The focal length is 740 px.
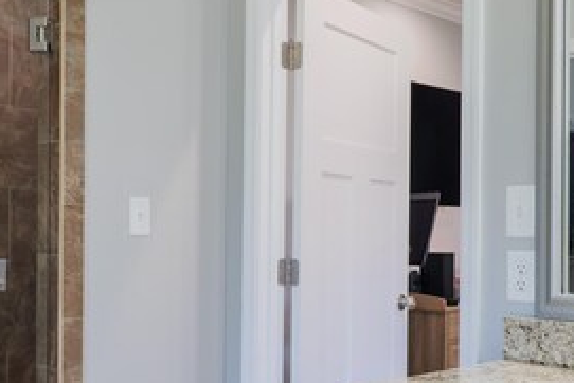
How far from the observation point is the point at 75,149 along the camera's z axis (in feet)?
6.95

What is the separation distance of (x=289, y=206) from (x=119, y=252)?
23.6 inches

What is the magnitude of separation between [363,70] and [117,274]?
1225mm

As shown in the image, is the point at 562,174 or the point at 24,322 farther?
the point at 24,322

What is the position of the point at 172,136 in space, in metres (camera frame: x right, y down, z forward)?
(-0.37, -0.17, 2.37)

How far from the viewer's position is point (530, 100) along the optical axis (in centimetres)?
172

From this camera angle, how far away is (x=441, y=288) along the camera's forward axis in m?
3.65

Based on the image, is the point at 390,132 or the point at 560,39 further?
the point at 390,132

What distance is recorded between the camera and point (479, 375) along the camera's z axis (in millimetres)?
1544

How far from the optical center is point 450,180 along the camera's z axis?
404cm

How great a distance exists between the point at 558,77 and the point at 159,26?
124 centimetres

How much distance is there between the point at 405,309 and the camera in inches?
119

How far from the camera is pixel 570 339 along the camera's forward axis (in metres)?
1.60

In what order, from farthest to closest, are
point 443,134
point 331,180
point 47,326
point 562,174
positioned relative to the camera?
point 443,134
point 331,180
point 47,326
point 562,174

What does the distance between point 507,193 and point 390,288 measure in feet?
4.09

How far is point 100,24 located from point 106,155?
1.27ft

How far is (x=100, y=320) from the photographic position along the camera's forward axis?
2.16m

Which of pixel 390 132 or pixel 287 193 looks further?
pixel 390 132

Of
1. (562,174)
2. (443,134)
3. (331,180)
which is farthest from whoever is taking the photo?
(443,134)

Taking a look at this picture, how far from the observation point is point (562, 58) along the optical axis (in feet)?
5.52

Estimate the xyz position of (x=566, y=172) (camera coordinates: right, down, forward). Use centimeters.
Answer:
(63, -4, 167)

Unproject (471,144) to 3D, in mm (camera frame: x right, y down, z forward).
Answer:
(447, -110, 1811)

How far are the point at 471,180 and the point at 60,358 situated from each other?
4.05 feet
